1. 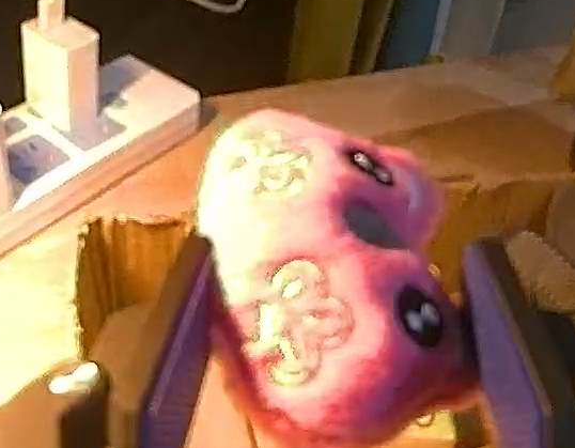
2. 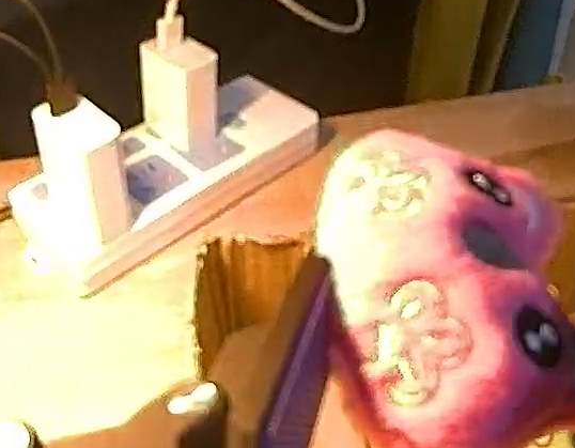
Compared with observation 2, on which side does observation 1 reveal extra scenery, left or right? right
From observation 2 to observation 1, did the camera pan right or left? right
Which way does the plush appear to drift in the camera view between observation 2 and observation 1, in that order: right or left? left
